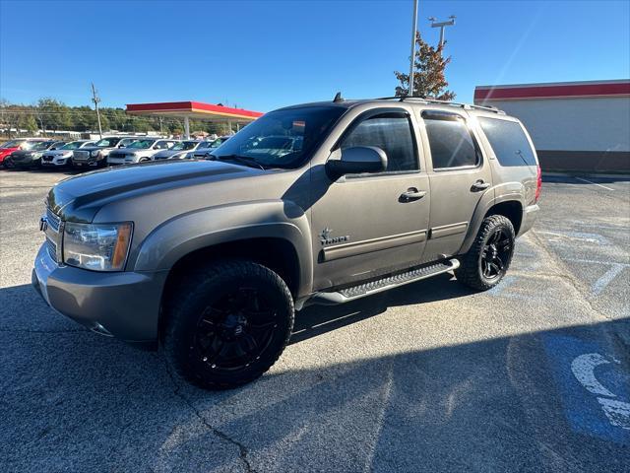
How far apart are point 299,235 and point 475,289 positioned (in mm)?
2659

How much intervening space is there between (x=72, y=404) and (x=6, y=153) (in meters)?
23.0

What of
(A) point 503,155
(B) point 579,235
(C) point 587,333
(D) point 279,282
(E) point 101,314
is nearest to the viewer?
(E) point 101,314

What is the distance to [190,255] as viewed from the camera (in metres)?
2.46

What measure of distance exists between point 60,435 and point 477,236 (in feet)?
12.6

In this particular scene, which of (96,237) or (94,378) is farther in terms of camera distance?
(94,378)

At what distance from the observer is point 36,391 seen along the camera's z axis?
260 cm

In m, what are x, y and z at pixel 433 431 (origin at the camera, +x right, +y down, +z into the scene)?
(0.69, 1.12, 2.35)

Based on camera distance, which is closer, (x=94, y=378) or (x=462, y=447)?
(x=462, y=447)

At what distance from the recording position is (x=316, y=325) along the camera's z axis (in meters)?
3.64

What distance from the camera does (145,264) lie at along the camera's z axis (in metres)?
2.23

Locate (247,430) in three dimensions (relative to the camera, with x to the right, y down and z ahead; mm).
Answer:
(-387, 1110, 2338)

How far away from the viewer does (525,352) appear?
3.26 m

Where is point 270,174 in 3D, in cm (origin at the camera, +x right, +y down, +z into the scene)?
(-30, -41, 269)

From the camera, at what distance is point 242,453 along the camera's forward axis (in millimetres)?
2164

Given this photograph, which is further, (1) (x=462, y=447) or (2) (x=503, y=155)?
(2) (x=503, y=155)

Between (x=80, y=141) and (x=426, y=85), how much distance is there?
2127cm

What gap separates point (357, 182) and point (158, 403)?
6.53 feet

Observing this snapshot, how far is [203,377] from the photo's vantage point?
2.54 metres

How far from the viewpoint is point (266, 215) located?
8.47 feet

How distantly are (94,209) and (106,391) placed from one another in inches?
47.8

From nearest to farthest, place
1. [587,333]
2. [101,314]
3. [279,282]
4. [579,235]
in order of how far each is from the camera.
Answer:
[101,314], [279,282], [587,333], [579,235]

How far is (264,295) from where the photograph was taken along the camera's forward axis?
2664mm
